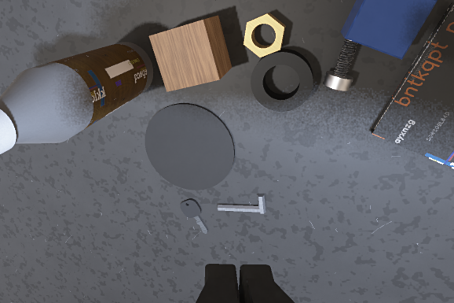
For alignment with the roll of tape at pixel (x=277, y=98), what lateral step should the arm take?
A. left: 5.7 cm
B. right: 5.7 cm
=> B.
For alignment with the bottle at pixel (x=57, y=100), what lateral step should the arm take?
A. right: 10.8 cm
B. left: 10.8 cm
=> B.
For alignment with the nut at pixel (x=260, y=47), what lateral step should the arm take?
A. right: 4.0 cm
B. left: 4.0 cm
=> A.
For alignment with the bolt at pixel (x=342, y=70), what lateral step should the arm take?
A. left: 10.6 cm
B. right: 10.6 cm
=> B.
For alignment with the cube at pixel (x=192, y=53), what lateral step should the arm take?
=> Left: 2.0 cm
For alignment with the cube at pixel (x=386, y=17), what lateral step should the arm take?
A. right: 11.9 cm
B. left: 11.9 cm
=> A.
